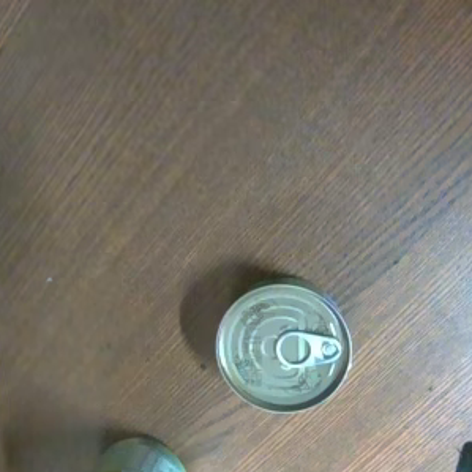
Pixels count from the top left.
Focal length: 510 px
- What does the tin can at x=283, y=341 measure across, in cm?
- 7.4 centimeters wide.
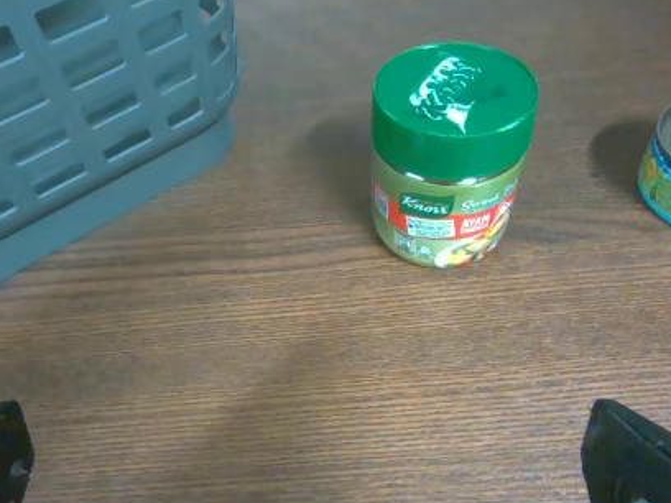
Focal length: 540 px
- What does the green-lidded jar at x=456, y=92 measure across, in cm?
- 6.0 centimeters wide.
